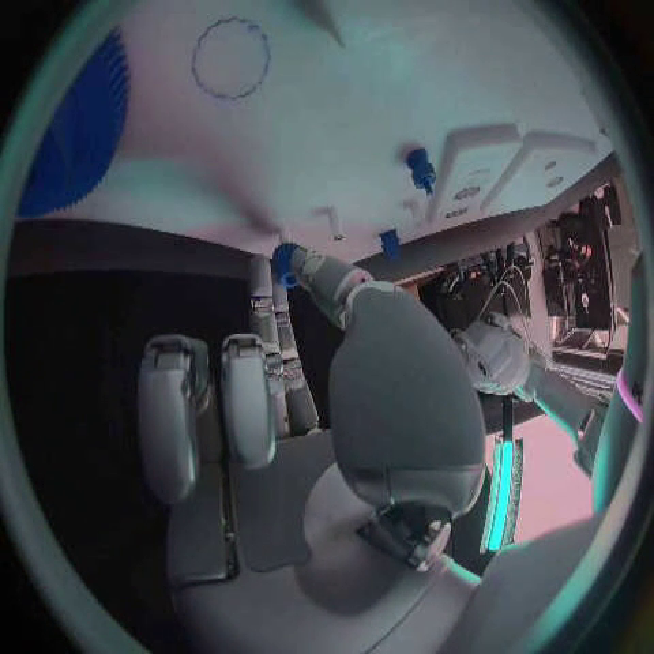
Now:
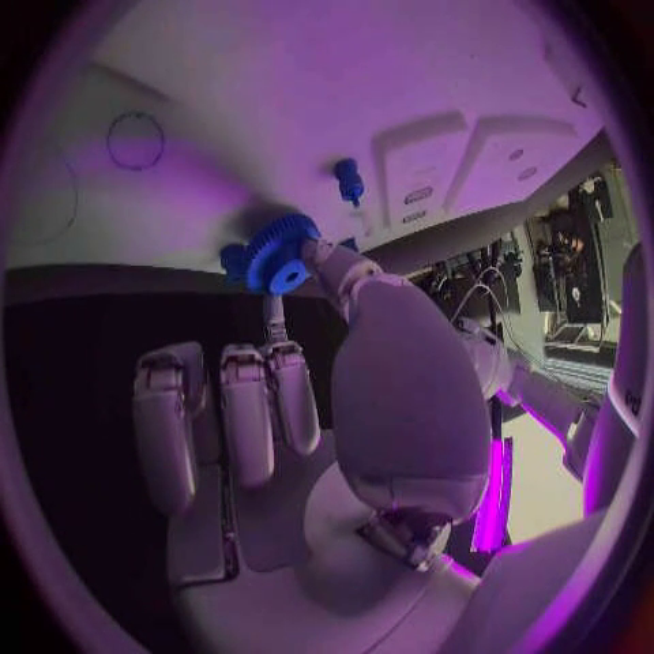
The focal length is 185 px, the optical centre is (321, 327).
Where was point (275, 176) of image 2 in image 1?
[356, 153]
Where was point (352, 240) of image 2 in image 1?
[393, 231]
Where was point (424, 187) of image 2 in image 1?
[474, 186]
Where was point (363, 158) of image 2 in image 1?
[433, 152]
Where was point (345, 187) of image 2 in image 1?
[419, 175]
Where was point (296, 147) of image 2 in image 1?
[386, 127]
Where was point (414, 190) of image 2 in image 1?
[466, 187]
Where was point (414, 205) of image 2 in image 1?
[461, 201]
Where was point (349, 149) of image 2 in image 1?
[427, 140]
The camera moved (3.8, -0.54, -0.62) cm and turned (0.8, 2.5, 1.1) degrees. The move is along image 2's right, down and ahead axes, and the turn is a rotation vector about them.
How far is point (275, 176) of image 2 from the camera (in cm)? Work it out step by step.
Same point in image 1: (356, 153)
Lens distortion: too large to triangulate
Depth ≈ 8.6 cm
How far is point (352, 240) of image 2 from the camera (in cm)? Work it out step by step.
Same point in image 1: (393, 231)
Lens distortion: too large to triangulate
Depth ≈ 19.8 cm
